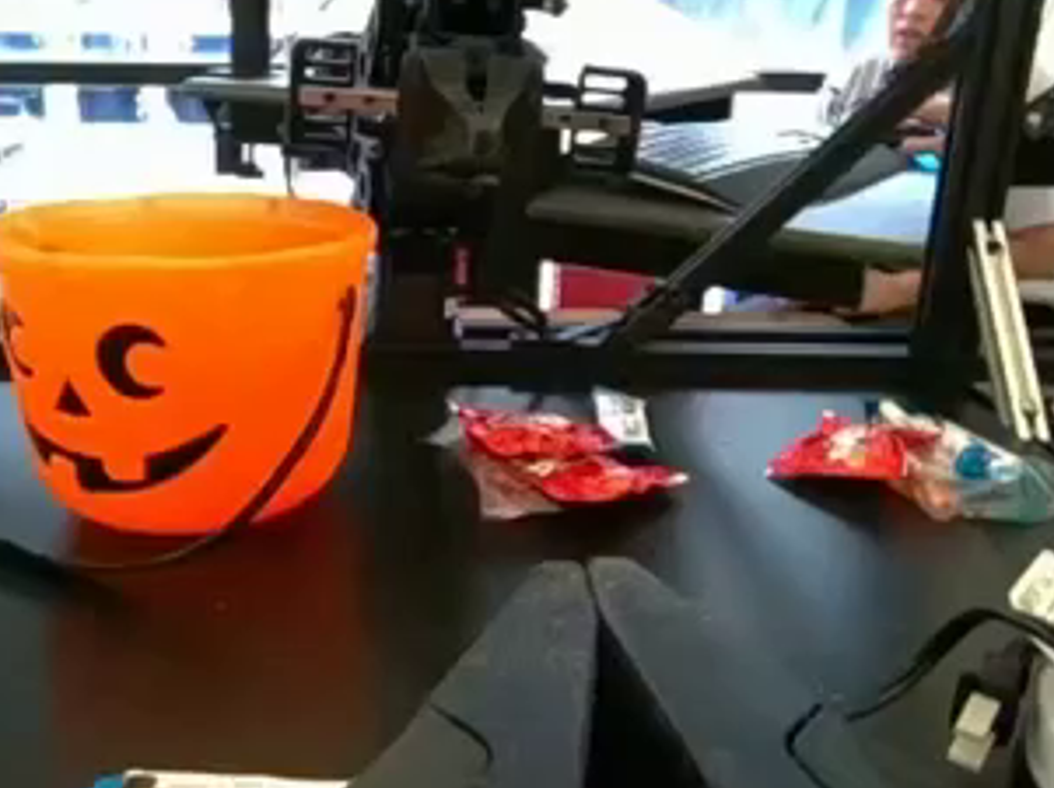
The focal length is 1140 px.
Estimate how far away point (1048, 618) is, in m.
0.371
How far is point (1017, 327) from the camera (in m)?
0.707
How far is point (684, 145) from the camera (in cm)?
110.5
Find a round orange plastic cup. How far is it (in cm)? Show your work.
Pixel: (169, 292)
Endpoints: (12, 365), (355, 365)
Apparent size = 355 − 12 = 343 px
Physical size ≈ 14.8 cm
Depth = focal length × physical size ÷ apparent size = 1140 × 14.8 ÷ 343 = 49.2 cm
